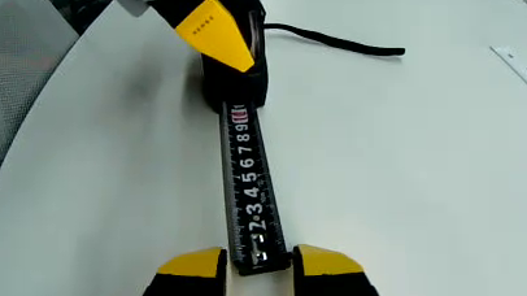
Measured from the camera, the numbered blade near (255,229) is 11.7 cm away.
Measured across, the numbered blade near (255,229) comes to 2.4 cm.
